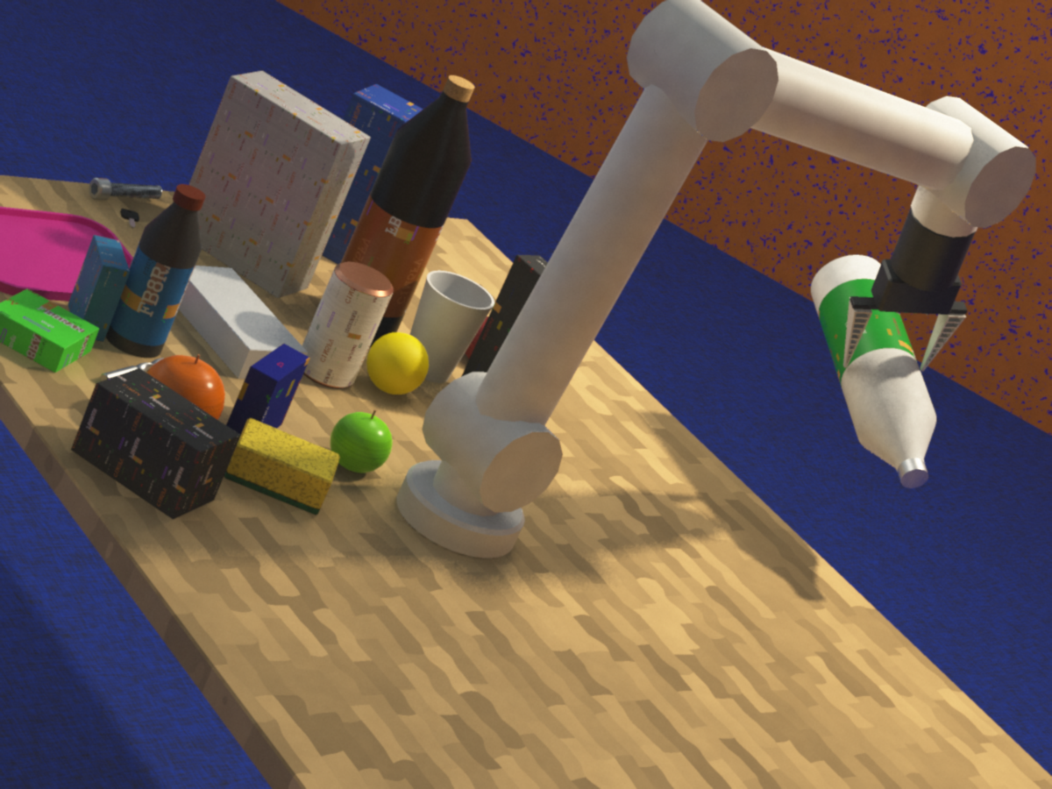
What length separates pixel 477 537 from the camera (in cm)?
229.5

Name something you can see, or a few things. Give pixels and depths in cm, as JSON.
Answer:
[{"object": "can", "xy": [345, 323], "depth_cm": 246.8}]

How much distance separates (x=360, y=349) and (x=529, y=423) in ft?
0.953

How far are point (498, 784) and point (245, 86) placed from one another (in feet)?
3.117

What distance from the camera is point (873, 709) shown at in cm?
237.6

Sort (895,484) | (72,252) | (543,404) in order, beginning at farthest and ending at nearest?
(895,484) → (72,252) → (543,404)

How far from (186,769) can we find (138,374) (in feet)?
3.386

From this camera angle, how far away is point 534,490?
2.314 m

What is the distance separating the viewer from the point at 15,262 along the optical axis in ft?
8.053

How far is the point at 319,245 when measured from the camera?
2663mm

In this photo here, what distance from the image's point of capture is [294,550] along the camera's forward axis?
2.187m

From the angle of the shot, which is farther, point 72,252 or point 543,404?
point 72,252

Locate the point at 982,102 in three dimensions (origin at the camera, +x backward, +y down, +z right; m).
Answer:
(-5.400, -0.665, 1.038)

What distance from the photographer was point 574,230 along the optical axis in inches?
87.54

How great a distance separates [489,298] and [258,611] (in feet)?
2.140

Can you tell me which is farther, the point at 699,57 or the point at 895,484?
the point at 895,484

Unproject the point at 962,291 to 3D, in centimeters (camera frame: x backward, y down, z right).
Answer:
(-553.0, -24.0, 101.6)

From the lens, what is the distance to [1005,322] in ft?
18.078
